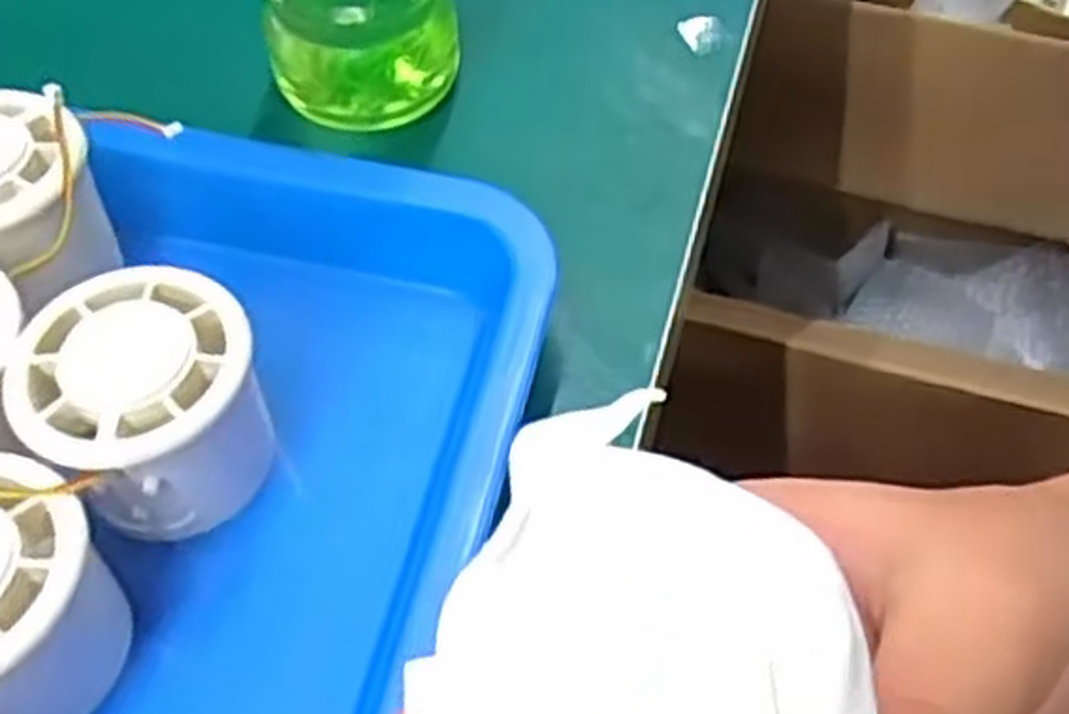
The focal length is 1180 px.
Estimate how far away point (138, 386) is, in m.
0.289
